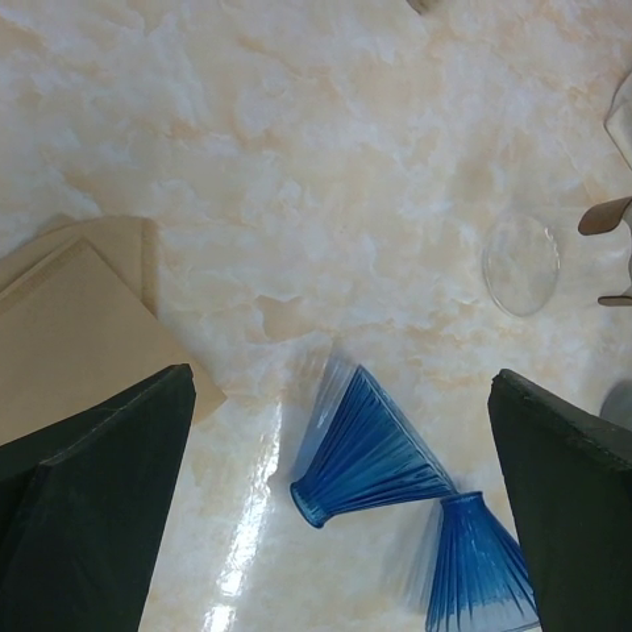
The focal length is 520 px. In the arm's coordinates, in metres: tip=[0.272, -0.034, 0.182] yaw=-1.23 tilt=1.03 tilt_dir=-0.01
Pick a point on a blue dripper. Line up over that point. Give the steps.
Blue dripper: at (361, 454)
Where the gripper would land: (199, 367)
Gap right in the picture ≈ 0.078 m
Gap up in the picture ≈ -0.049 m
Picture right, in the arm's axes = (cos(yaw), sin(yaw)) = (cos(-1.23), sin(-1.23)) = (0.334, -0.942)
Picture up, in the arm's axes = (-sin(yaw), cos(yaw)) = (0.942, 0.334)
Move = gap right * picture right + gap up * picture up = 0.078 * (0.334, -0.942) + (-0.049) * (0.942, 0.334) = (-0.020, -0.090) m
Goal = tip + move = (0.272, -0.034) + (-0.020, -0.090) = (0.252, -0.124) m
Length of the move = sqrt((-0.020)^2 + (-0.090)^2) = 0.092 m
Lined up to begin with (within 0.02 m)? 0.092 >= 0.02, so no
